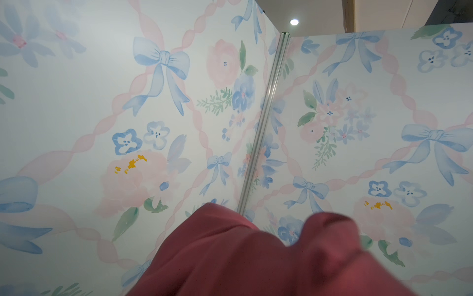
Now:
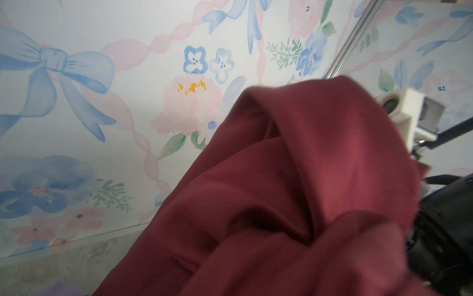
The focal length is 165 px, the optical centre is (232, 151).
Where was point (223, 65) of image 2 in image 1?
[158, 134]
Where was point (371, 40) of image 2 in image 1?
[289, 69]
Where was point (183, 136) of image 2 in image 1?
[135, 208]
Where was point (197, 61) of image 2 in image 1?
[129, 141]
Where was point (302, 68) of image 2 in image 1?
[239, 106]
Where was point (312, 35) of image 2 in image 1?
[237, 80]
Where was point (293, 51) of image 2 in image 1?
[224, 98]
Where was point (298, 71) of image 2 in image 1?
[235, 110]
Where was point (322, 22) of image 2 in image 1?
[243, 68]
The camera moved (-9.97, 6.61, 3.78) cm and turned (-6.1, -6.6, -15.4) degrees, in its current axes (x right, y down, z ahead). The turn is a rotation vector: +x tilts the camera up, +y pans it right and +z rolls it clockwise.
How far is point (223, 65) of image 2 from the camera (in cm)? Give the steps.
In image 1: (158, 134)
Lens distortion: small, but non-square pixels can throw off triangulation
Estimated depth ≈ 41.3 cm
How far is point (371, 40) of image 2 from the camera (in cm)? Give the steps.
In image 1: (289, 69)
Lens distortion: small, but non-square pixels can throw off triangulation
Estimated depth ≈ 63.7 cm
